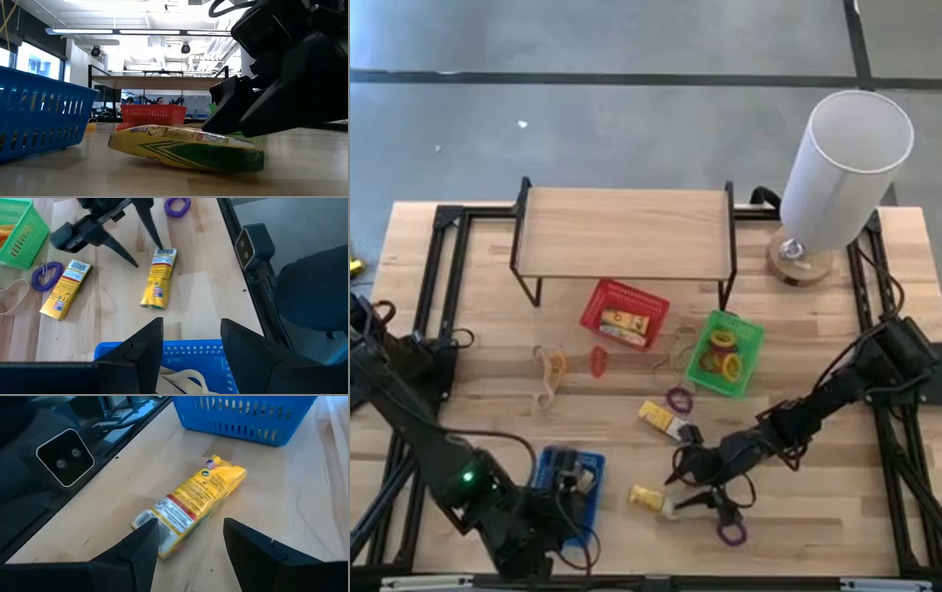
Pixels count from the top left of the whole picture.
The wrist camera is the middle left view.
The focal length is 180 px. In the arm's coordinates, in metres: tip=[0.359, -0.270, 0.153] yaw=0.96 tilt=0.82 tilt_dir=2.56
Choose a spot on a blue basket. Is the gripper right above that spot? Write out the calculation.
Blue basket: pixel (179, 353)
Spot straight below the gripper: (187, 357)
Error right in the picture ≈ -0.010 m
Error up in the picture ≈ 0.004 m
Picture right, in the arm's axes = (cos(yaw), sin(yaw)) = (cos(0.96), sin(0.96)) = (0.574, 0.819)
Picture up, in the arm's axes = (-sin(yaw), cos(yaw)) = (-0.819, 0.574)
Move = error right × picture right + error up × picture up = -0.010 × (0.574, 0.819) + 0.004 × (-0.819, 0.574) = (-0.009, -0.006) m
Goal = tip + move = (0.359, -0.270) + (-0.009, -0.006) = (0.350, -0.276) m
Distance to move = √((-0.009)² + (-0.006)²) = 0.011 m
Lined up (within 0.02 m)? 0.011 < 0.02, so yes
